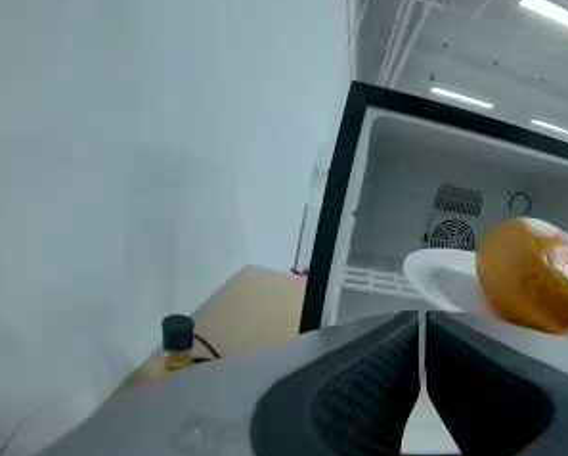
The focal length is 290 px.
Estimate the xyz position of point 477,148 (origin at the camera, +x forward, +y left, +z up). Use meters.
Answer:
(0.254, -0.203, 0.083)

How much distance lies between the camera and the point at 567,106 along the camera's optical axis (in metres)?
2.960

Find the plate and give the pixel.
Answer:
[442, 282]

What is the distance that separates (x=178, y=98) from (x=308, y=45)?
804 mm

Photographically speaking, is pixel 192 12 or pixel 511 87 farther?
pixel 511 87

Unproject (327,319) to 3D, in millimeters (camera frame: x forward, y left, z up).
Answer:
(302, -41, -94)

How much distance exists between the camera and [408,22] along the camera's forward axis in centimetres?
210.0

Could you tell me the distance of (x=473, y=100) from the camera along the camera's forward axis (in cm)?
390.8

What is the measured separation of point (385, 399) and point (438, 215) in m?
0.408

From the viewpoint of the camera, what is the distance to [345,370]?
0.076 meters

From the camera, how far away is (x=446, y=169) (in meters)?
0.409

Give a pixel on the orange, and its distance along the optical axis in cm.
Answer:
[534, 274], 10.8 cm

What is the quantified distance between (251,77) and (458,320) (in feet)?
2.402

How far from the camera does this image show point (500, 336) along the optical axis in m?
0.073

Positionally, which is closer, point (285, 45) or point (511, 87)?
point (285, 45)

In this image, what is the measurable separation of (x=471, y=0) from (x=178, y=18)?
3474mm

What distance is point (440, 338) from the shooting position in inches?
3.53

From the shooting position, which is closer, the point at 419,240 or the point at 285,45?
the point at 419,240

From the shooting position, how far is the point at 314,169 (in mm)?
2122
